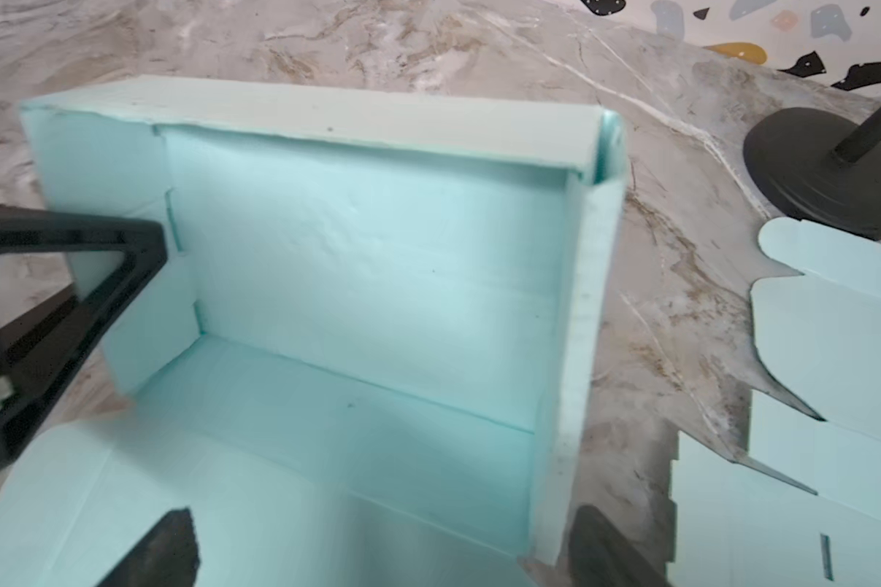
How far would my fingertips travel in a straight line to get to the black stand near (820, 164)? (Unit: meters)
The black stand near (820, 164) sits 0.432 m from the gripper's fingertips.
need to line the fingers up with the box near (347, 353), which way, left or right?
To line up with the box, the gripper must shift left.
Is the box beyond where the jaws end up after a 0.2 m advance along their pointing direction?
no
